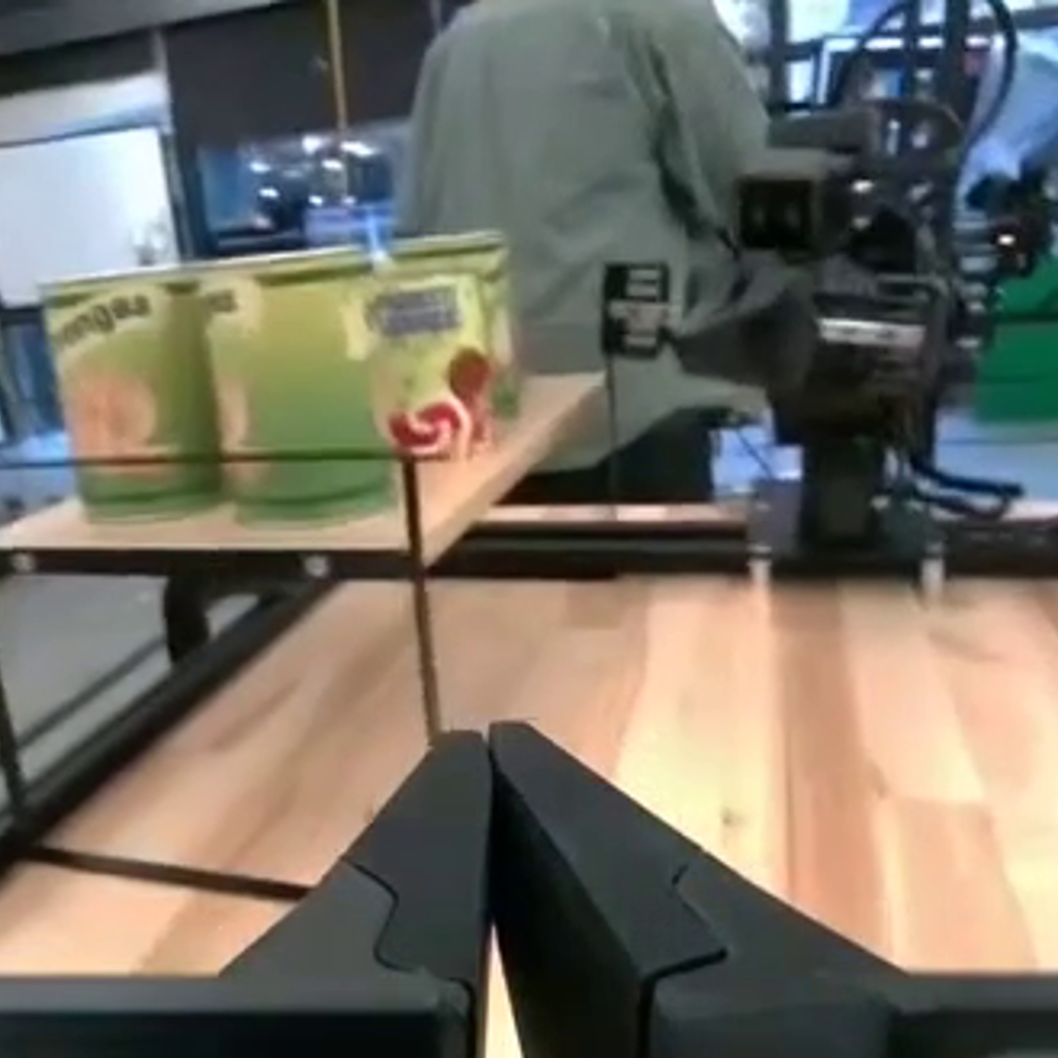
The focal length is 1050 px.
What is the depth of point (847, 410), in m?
0.678
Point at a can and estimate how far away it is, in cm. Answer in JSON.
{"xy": [127, 316], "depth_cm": 40.6}
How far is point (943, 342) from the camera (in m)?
0.509
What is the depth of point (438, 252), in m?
0.542
